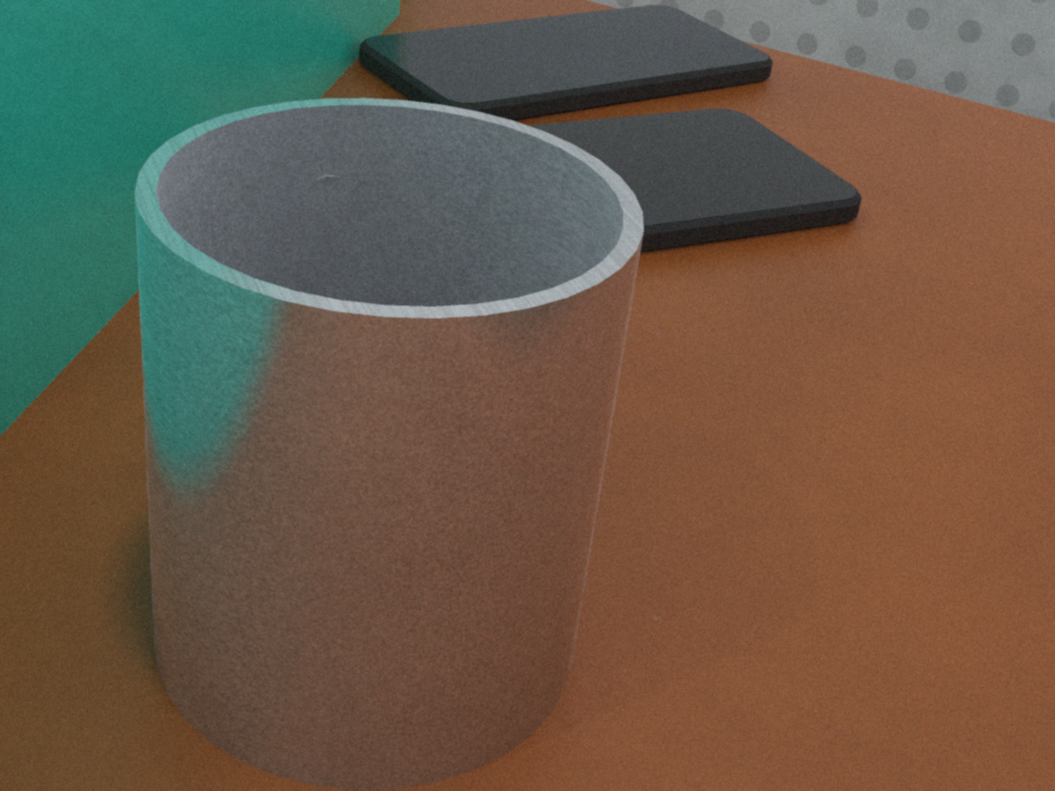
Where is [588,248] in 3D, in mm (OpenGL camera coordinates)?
(10, 24, -236)

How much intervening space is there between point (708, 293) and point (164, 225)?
0.699ft

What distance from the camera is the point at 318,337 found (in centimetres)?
18.6

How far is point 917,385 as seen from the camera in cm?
35.8

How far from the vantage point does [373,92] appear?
48.5cm

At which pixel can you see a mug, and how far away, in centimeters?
(375,438), 19.4 centimeters

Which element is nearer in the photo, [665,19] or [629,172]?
[629,172]

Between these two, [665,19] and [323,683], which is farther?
[665,19]

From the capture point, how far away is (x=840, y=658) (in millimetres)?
269

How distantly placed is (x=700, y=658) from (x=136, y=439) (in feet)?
0.417

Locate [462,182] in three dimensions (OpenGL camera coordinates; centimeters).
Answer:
(-1.1, 3.7, -25.0)

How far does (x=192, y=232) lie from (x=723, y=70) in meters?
0.327

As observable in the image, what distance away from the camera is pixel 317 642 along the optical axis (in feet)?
0.702

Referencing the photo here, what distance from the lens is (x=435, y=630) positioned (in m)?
0.215

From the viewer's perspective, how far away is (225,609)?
0.715 feet

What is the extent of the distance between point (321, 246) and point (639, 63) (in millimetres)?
284

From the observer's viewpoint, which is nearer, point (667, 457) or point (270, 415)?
point (270, 415)

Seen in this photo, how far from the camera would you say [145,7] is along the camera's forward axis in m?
0.329
